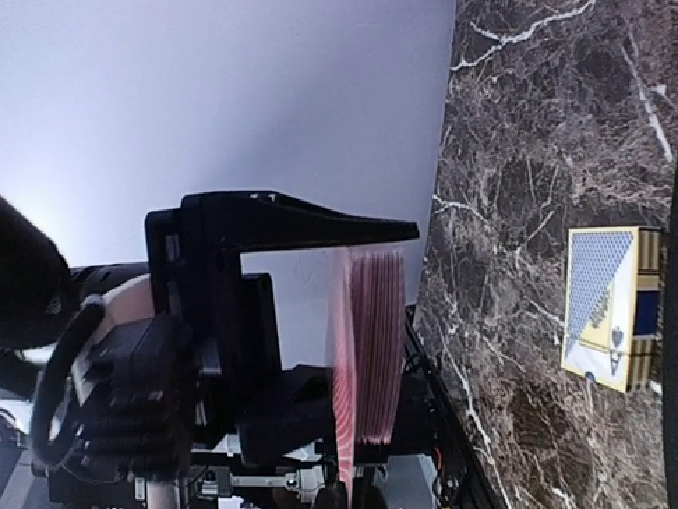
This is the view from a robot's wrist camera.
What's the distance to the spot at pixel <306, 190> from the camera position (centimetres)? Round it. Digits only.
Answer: 61
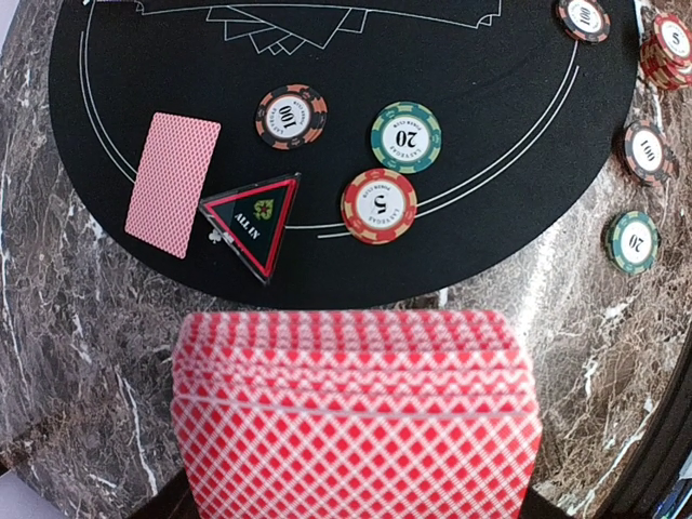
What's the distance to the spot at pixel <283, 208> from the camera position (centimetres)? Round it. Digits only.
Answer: 22
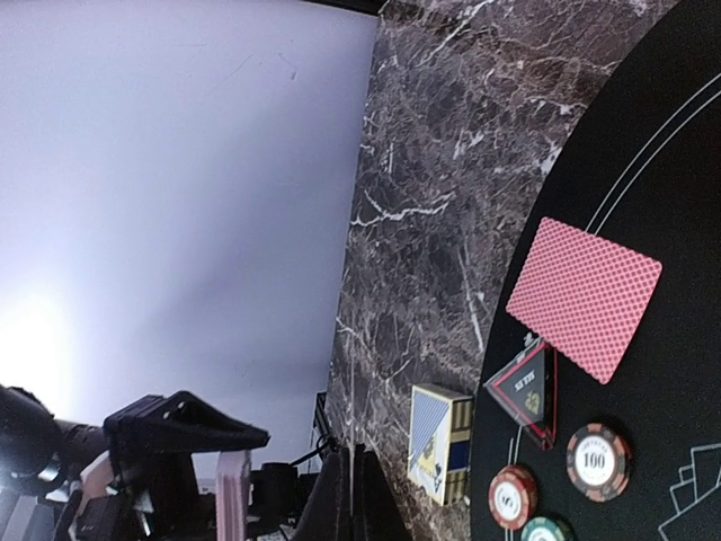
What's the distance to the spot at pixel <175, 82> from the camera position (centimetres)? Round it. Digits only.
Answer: 51
